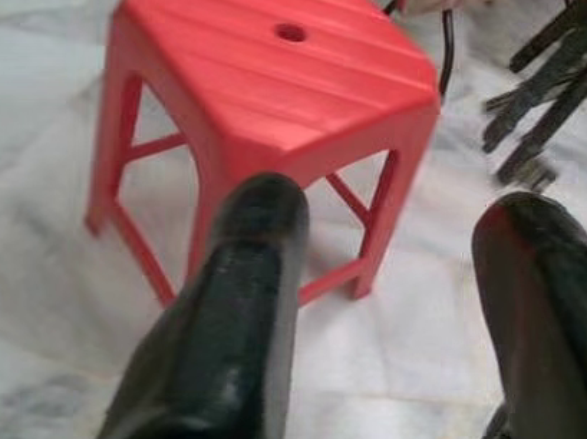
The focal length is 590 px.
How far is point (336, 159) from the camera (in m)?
0.550
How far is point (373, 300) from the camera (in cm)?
94.3
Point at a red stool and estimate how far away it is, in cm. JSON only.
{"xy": [273, 65], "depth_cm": 56.6}
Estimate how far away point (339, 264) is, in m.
0.964
